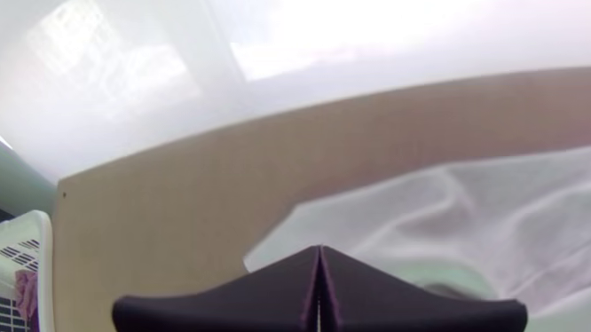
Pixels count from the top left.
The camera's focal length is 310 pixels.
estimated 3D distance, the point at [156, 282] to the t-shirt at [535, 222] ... 34 cm
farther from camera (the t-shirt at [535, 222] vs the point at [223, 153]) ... The point at [223, 153]
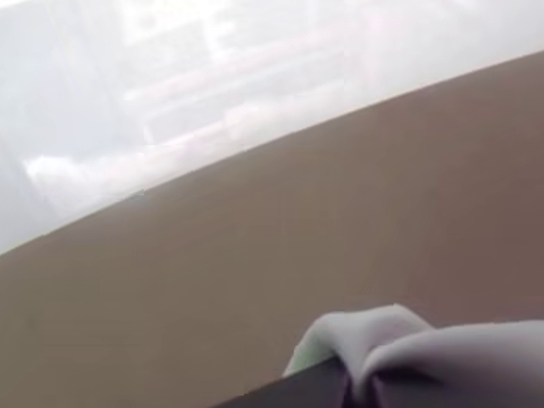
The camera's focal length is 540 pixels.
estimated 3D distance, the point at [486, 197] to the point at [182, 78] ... 37 cm
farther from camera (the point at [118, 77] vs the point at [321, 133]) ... The point at [118, 77]
